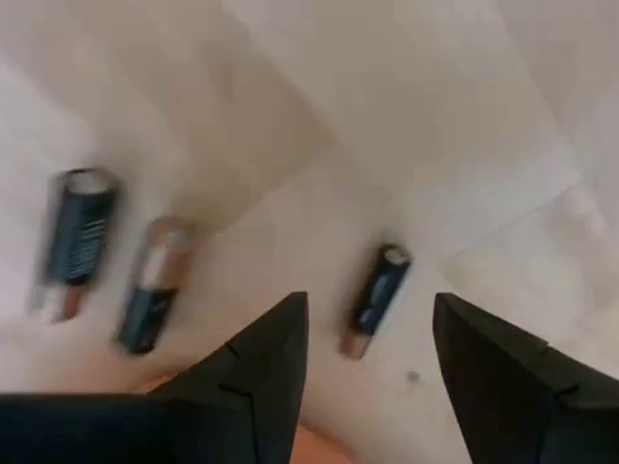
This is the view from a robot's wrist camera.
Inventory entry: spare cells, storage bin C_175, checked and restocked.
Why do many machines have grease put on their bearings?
Grease reduces friction and wear between the moving parts.
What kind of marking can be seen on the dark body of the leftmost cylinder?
It has faint, blurry pale marks that look like printing.
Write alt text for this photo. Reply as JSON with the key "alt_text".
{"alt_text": "Blurry view past two black gripper fingers of three small dark and copper-coloured cylinders lying on a pale surface."}
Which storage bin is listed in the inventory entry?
The storage bin listed is C_175.
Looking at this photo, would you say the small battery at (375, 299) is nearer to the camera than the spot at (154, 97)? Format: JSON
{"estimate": false}
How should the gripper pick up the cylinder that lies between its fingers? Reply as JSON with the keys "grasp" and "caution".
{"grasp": "Line the fingers up across its long sides and close gently around the middle.", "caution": "Don't squeeze hard, as it is round and could roll or be dented."}
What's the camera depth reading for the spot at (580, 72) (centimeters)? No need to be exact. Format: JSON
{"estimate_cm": 9}
